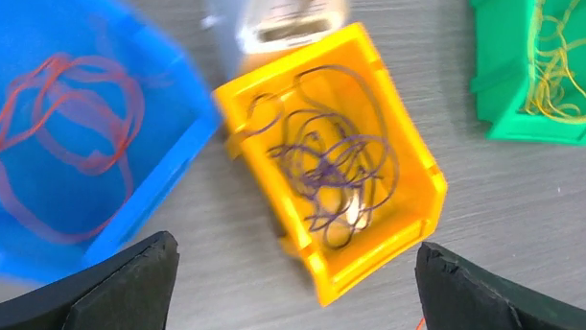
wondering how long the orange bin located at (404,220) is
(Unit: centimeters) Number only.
18.0

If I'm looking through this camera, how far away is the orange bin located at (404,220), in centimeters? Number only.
35.4

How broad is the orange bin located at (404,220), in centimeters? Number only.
12.2

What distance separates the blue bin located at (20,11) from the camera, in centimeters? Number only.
30.2

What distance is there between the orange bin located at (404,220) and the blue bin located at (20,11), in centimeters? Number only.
33.8

